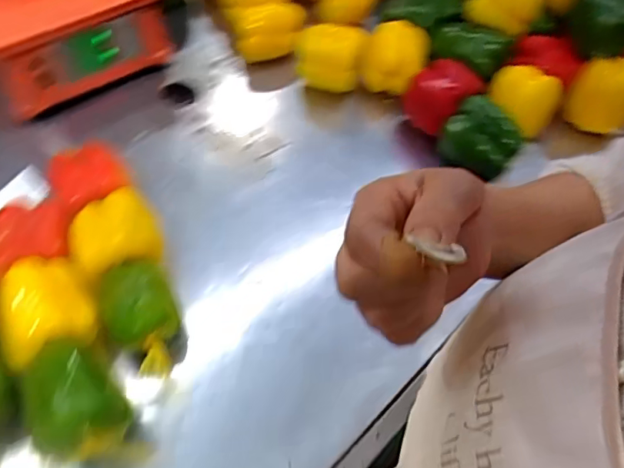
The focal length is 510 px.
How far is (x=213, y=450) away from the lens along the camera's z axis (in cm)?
50.9

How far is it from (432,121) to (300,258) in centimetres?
26.7

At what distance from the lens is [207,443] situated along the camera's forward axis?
510 millimetres

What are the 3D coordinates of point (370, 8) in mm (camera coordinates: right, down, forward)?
(98, -378, 857)

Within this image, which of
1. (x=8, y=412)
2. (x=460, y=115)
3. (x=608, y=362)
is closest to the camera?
(x=608, y=362)

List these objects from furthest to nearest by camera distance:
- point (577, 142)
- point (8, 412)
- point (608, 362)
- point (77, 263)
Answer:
point (577, 142)
point (77, 263)
point (8, 412)
point (608, 362)

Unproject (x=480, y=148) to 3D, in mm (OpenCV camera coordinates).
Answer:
(221, -112, 669)

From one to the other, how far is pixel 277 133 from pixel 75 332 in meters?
0.384

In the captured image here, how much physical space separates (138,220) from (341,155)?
0.308 m

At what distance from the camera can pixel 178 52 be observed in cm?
80.3

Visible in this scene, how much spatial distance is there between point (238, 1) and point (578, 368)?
2.556ft

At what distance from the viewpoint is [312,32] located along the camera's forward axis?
2.494ft

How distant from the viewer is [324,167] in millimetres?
716

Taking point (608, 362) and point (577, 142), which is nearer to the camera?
point (608, 362)

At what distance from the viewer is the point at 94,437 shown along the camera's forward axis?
17.74 inches

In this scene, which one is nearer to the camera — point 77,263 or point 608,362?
point 608,362

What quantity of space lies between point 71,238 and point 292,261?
0.945 ft

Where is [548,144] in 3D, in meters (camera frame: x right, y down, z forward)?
(0.357, -0.135, 0.768)

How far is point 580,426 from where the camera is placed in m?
0.211

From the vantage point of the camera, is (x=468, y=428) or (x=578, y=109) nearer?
(x=468, y=428)

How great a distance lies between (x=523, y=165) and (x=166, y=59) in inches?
21.99

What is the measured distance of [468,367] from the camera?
0.957 ft

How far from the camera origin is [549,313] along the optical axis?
10.21 inches
